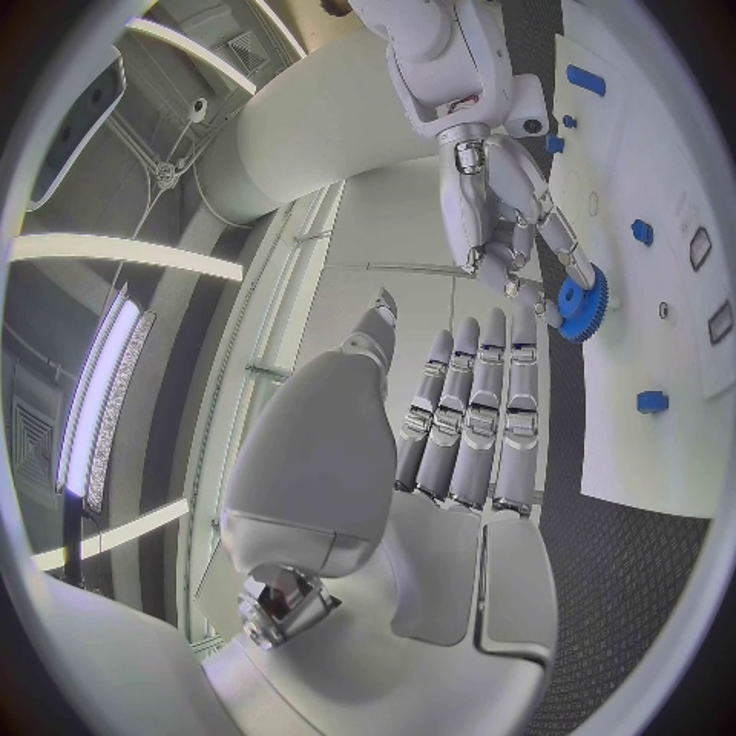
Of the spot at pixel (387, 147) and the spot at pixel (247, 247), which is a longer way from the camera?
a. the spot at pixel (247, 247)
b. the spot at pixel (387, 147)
a
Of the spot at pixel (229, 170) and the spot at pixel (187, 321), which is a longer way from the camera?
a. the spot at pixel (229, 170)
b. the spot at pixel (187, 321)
b
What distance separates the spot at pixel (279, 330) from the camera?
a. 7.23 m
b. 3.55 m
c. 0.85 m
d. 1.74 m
d
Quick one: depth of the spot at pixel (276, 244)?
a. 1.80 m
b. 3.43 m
a
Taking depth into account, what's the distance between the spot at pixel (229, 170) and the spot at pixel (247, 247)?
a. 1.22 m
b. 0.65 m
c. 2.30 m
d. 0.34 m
b
